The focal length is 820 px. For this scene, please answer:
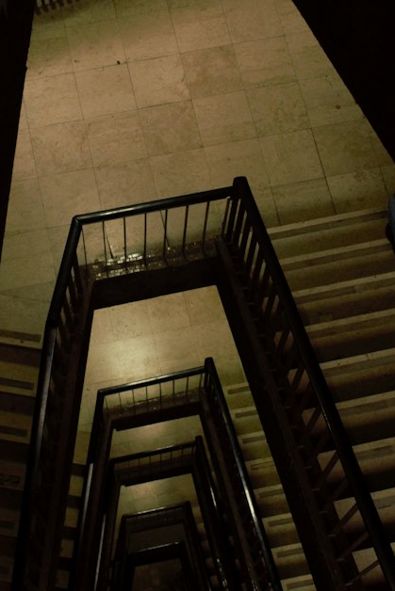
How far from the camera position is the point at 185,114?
760cm

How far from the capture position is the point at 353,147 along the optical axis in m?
7.82

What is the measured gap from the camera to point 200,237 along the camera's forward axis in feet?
23.1

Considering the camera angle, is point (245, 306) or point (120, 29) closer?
point (245, 306)

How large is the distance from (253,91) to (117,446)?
4.18 m

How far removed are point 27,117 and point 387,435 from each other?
4446mm

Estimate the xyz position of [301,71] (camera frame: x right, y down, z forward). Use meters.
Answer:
(1.00, -2.19, 7.85)

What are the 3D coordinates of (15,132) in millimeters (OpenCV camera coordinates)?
(-842, -758, 3688)

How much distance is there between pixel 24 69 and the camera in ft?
12.6

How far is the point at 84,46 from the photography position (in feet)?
25.2

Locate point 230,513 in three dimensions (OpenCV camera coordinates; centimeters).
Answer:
(29, 198, 782)

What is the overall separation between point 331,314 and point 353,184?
225cm

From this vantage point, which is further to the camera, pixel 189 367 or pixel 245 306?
pixel 189 367

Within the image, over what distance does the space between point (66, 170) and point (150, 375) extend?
2.07 metres

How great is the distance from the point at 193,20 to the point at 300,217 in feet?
7.32

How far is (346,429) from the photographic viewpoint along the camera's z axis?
495 cm

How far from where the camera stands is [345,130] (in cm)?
783

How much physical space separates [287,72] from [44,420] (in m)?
4.42

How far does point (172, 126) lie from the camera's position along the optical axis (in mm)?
7558

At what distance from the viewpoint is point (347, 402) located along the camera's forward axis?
5.07m
